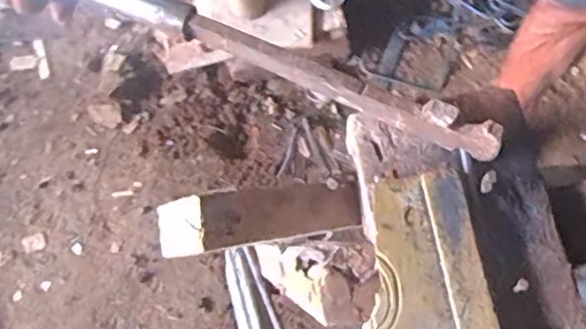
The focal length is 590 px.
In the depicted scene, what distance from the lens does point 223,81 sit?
126.0 cm

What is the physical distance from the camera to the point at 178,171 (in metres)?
1.206

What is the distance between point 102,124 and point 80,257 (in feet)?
0.927

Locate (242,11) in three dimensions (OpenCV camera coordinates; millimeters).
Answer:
(-96, -291, 1121)

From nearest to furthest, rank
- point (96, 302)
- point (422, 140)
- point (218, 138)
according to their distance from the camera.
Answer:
point (422, 140), point (96, 302), point (218, 138)

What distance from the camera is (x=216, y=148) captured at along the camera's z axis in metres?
1.221

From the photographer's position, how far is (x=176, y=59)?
120.0 cm

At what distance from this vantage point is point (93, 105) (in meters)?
1.264

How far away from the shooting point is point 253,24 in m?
1.154

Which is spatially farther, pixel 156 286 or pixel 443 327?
pixel 156 286

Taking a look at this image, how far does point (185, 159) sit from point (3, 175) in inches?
14.56

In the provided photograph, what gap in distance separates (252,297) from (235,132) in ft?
1.829

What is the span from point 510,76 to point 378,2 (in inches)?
20.22

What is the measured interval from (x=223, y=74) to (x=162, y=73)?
0.128 metres

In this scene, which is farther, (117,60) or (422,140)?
(117,60)

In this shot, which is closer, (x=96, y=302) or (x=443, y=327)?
(x=443, y=327)

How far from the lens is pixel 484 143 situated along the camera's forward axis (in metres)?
0.350

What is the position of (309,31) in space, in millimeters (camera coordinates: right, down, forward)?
(33, -261, 1153)

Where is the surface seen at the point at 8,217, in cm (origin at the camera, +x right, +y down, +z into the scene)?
(-55.7, 10.3, 119.4)

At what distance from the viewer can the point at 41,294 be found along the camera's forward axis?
3.686 ft

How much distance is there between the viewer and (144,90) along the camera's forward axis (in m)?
1.258

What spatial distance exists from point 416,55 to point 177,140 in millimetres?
550

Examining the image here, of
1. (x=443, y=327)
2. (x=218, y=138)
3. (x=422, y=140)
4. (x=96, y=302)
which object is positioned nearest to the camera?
(x=443, y=327)
